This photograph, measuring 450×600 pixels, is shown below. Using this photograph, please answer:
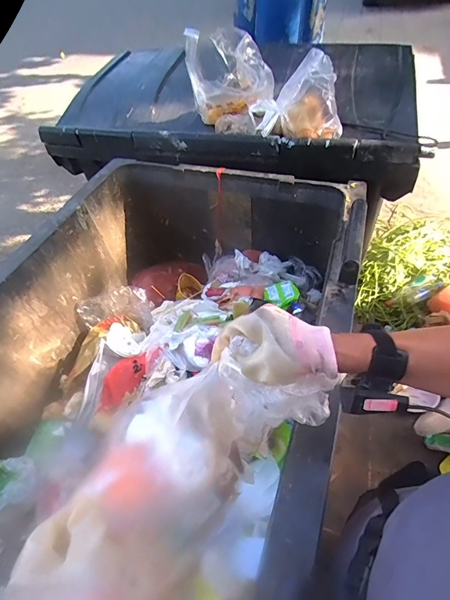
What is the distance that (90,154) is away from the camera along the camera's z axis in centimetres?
119.0

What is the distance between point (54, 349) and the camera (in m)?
0.908

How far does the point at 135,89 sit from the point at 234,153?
1.803 ft

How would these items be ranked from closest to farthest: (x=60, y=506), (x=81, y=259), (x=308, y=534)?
1. (x=308, y=534)
2. (x=60, y=506)
3. (x=81, y=259)

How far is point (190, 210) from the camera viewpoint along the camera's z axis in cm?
107.8

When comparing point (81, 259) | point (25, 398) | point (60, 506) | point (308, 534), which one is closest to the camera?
point (308, 534)

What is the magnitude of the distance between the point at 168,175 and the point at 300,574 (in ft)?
3.129

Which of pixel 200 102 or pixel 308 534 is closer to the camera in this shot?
pixel 308 534

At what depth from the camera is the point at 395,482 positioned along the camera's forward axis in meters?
0.419

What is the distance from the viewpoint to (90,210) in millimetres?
956

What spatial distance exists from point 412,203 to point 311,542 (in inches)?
83.44

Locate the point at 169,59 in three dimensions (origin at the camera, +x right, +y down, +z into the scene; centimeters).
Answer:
(-20.8, -90.5, 130.6)

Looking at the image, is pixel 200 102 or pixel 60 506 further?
pixel 200 102

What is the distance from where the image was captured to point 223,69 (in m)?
1.048

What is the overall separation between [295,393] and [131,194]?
36.27 inches

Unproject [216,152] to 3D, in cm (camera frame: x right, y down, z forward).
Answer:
(-2.6, -43.5, 102.2)

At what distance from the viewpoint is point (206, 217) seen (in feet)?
3.524

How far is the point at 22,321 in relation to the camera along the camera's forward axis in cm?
80.1

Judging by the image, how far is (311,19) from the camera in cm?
159.3

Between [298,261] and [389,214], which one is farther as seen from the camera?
[389,214]

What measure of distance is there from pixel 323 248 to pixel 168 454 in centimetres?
76.2

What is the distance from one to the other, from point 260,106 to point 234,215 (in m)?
0.300

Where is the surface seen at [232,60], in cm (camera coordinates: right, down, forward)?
(2.2, -69.7, 100.8)
